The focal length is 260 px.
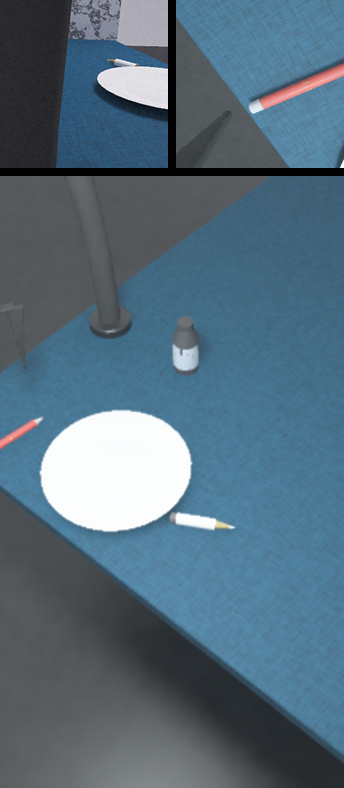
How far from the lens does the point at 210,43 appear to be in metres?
0.29

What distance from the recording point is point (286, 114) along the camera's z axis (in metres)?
0.31

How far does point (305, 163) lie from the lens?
0.33 metres

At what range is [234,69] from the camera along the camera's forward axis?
0.986ft

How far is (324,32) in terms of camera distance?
0.27 metres

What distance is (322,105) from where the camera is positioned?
300 millimetres
